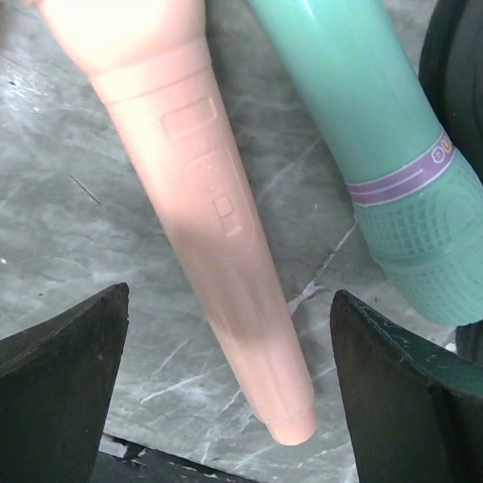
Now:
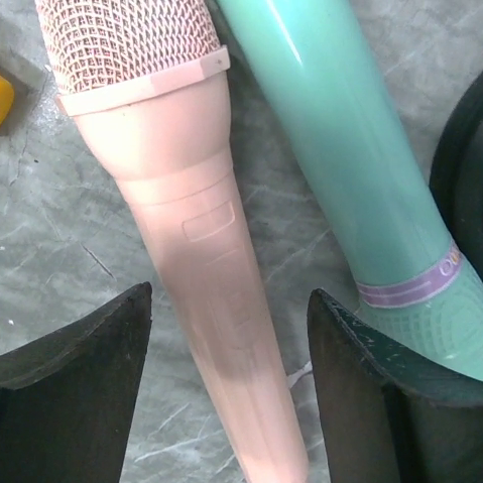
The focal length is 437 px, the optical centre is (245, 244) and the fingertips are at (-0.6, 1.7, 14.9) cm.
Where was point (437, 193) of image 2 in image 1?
[426, 86]
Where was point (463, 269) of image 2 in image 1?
[456, 159]
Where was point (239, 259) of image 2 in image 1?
[224, 159]
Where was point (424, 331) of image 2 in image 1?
[418, 224]
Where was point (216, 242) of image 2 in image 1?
[198, 140]
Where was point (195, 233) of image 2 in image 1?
[175, 129]
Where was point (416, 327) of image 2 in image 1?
[411, 220]
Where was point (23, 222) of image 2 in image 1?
[6, 151]
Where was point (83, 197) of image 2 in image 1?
[64, 120]
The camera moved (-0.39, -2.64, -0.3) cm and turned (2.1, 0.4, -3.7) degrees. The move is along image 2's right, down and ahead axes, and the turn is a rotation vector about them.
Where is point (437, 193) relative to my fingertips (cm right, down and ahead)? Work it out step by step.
Same point in image 1: (426, 86)
Lens distortion: small
Without the rotation = (426, 86) rotated by (-2.1, -0.4, 3.7) degrees = (429, 116)
Parallax in y = 116 − 193 = -77 px
Pixels from centre = 116 − 244 = -128 px
Depth = (focal length × move down − pixels from centre × move ahead) ÷ parallax = (437 × (-2.64) − (-128) × (-0.3)) ÷ (-77) = (-1153.68 − 38.4) ÷ (-77) = -1192.08 ÷ (-77) = 15.5 cm
Right of the camera = (x − centre x) × depth ÷ focal length = (437 − 245) × 15.5 ÷ 437 = 6.8 cm
Down from the camera = (y − centre y) × depth ÷ focal length = (193 − 244) × 15.5 ÷ 437 = -1.8 cm
Offset = (right, down, depth) − fingertips = (6.8, -1.8, 15.5) − (-0.6, 1.7, 14.9) = (7.4, -3.5, 0.6) cm
If I closed now, would that point be between the fingertips? no
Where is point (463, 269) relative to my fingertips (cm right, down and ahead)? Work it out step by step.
Same point in image 1: (456, 159)
Lens distortion: small
Without the rotation = (456, 159) rotated by (-2.1, -0.4, 3.7) degrees = (456, 189)
Parallax in y = 189 − 269 = -80 px
Pixels from centre = 189 − 244 = -55 px
Depth = (focal length × move down − pixels from centre × move ahead) ÷ parallax = (437 × (-2.64) − (-55) × (-0.3)) ÷ (-80) = (-1153.68 − 16.5) ÷ (-80) = -1170.18 ÷ (-80) = 14.6 cm
Right of the camera = (x − centre x) × depth ÷ focal length = (463 − 245) × 14.6 ÷ 437 = 7.3 cm
Down from the camera = (y − centre y) × depth ÷ focal length = (269 − 244) × 14.6 ÷ 437 = 0.8 cm
Offset = (right, down, depth) − fingertips = (7.3, 0.8, 14.6) − (-0.6, 1.7, 14.9) = (7.9, -0.9, -0.3) cm
If I closed now, would that point be between the fingertips? no
